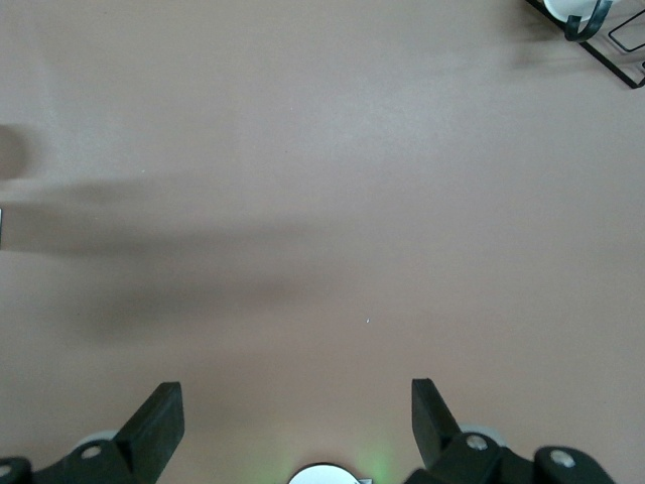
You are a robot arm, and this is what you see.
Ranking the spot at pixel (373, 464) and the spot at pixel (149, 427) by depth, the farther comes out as the spot at pixel (373, 464).
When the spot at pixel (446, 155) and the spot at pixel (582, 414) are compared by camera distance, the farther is the spot at pixel (582, 414).
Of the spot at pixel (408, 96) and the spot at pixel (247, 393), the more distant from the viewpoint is the spot at pixel (247, 393).
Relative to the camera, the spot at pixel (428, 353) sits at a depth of 68.9 centimeters.
